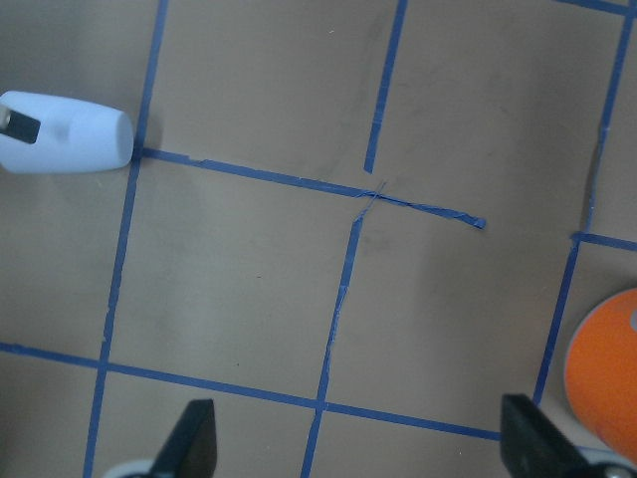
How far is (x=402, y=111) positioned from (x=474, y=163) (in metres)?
0.09

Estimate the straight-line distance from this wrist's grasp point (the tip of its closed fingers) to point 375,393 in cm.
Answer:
37.1

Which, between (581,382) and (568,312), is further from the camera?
(568,312)

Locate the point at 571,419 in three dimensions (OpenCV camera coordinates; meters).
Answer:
(0.282, 0.200, 0.514)

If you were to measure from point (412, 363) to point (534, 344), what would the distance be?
0.14 metres

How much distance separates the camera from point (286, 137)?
0.49 m

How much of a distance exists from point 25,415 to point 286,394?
0.959 feet

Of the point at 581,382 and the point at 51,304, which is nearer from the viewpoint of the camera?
the point at 581,382

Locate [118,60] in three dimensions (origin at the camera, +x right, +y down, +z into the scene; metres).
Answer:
(-0.209, -0.188, 0.480)

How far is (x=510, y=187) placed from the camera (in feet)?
1.61

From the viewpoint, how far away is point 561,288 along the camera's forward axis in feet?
1.65

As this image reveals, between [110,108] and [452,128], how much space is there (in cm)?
35.9

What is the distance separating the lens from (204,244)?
496 mm

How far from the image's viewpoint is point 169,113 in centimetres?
48.5

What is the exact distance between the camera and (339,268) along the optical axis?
49.9 cm

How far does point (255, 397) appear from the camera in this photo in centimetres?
51.1

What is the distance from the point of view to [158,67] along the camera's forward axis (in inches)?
18.92

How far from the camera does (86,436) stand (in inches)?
20.25

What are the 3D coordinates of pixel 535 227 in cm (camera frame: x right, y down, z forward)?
(23.2, -1.4, 49.6)

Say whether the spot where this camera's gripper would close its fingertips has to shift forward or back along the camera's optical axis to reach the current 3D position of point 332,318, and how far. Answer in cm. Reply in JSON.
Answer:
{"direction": "forward", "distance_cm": 34.3}

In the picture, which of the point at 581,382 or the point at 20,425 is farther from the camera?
the point at 20,425

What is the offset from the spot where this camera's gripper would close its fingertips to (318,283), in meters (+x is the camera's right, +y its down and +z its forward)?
(-0.014, -0.012, 0.340)

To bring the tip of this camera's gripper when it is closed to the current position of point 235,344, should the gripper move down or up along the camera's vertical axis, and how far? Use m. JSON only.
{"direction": "down", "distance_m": 0.055}

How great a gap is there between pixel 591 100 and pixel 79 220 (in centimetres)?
55.8

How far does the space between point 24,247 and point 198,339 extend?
0.694 ft
